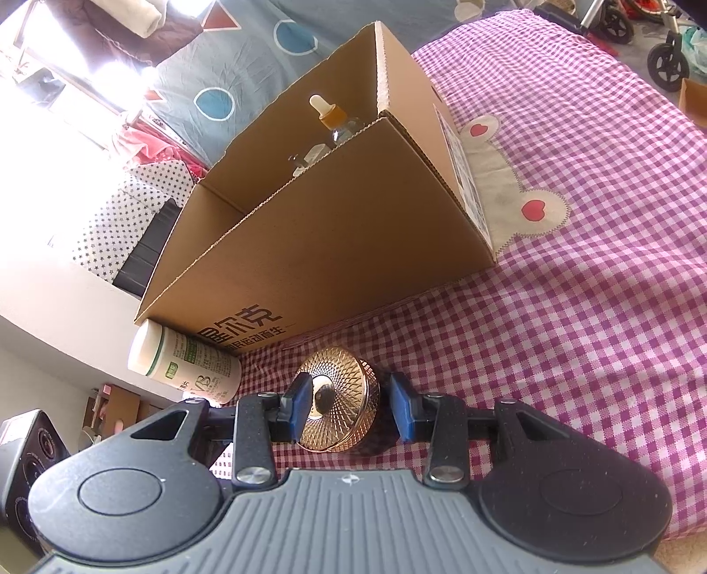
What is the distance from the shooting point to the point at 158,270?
1.007 feet

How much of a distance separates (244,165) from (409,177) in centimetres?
29.5

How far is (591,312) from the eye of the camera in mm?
125

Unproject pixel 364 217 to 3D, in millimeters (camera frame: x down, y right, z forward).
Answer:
(-38, 6, 146)

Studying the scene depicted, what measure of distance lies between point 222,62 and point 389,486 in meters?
1.692

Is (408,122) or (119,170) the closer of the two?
(408,122)

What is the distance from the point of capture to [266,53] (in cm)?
113.4

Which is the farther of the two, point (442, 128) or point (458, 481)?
point (442, 128)

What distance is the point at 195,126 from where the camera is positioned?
142.4 cm

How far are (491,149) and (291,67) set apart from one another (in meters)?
1.410

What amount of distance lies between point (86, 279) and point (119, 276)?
15.8cm

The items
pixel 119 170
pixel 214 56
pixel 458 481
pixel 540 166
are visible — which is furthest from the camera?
pixel 119 170

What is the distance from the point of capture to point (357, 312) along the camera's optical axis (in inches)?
8.81

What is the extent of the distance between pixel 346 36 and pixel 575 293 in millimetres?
1467

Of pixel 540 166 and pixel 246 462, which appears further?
pixel 540 166

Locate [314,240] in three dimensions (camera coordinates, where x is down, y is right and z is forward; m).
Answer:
(-0.030, -0.018, 0.161)

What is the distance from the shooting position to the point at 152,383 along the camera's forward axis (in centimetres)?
88.2

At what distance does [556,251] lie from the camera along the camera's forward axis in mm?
145

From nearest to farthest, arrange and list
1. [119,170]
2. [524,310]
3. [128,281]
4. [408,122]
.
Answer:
1. [408,122]
2. [524,310]
3. [128,281]
4. [119,170]

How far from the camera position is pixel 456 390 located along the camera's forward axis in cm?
15.7

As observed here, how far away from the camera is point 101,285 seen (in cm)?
83.0

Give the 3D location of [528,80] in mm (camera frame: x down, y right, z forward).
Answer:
(-196, 157, 213)

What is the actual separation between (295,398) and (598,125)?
244mm
